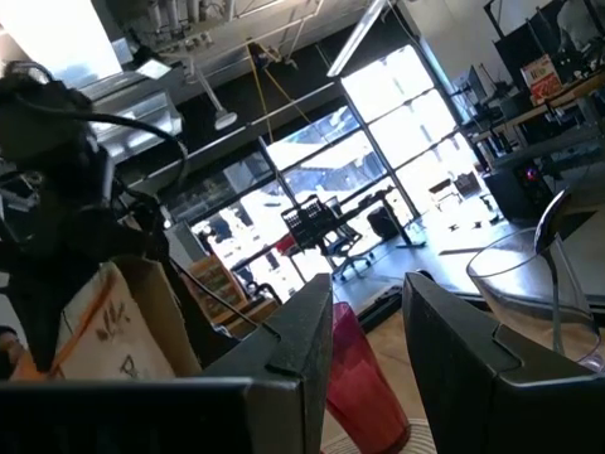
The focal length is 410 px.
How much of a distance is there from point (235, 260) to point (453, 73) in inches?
123.75

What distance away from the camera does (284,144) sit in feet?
16.28

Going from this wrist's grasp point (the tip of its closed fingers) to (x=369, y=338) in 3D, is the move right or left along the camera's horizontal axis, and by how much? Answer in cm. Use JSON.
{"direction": "right", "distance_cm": 10.6}

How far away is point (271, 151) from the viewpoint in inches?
195.39

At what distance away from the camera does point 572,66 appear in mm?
3260

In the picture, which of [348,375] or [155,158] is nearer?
[348,375]

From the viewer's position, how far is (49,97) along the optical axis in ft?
1.09

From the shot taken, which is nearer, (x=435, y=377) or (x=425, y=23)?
(x=435, y=377)

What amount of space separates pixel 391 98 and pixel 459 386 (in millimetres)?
5158

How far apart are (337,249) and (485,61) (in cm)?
256.4

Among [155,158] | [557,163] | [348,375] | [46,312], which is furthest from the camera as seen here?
[155,158]

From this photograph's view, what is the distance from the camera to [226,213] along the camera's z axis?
4.89 m

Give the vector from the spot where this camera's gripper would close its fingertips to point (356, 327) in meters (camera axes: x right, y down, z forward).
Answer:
(0.035, 0.089, 0.329)

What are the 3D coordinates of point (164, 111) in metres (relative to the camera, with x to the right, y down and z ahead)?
(-1.282, -1.082, 4.006)

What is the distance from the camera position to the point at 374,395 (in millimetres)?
432

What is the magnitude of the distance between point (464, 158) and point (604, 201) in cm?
197.6

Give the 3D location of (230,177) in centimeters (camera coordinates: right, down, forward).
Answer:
(-82.2, -57.6, 487.6)

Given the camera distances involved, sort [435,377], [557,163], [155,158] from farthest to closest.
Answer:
1. [155,158]
2. [557,163]
3. [435,377]

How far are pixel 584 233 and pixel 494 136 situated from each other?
1.47m

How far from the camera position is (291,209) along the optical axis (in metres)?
4.92

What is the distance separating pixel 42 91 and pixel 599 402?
0.39 m

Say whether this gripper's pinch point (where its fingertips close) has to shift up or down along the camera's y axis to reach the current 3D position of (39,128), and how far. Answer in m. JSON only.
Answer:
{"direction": "up", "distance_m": 0.091}

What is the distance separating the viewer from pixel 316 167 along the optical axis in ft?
16.30

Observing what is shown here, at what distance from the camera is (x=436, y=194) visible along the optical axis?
195.60 inches

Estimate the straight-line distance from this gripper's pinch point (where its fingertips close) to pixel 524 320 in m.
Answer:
0.29

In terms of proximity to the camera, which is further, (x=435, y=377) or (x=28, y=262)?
(x=28, y=262)

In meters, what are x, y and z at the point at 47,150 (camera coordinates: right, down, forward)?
(-0.185, -0.056, 0.320)
